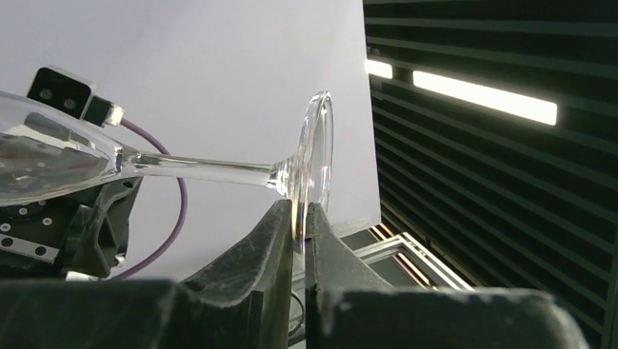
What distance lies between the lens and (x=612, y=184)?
1662mm

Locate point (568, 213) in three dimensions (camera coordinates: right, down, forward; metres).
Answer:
(1.238, 0.186, 1.942)

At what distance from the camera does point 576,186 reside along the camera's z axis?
73.03 inches

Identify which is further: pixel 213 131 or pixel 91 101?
pixel 213 131

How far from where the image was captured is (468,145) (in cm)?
246.8

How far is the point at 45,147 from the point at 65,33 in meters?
0.61

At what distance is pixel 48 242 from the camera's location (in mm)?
282

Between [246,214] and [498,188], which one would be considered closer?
[246,214]

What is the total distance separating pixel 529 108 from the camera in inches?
76.72

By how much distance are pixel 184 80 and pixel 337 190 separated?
43.7cm

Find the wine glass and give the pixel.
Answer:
(56, 151)

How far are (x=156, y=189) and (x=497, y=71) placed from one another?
1.91 meters

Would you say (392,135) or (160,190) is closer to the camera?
(160,190)

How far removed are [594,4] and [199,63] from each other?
1591 mm

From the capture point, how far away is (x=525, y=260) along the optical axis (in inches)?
91.30

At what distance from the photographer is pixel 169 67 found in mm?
756

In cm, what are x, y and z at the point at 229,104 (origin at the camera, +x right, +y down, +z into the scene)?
(-16.0, -14.1, 82.4)

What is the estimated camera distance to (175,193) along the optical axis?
33.33 inches
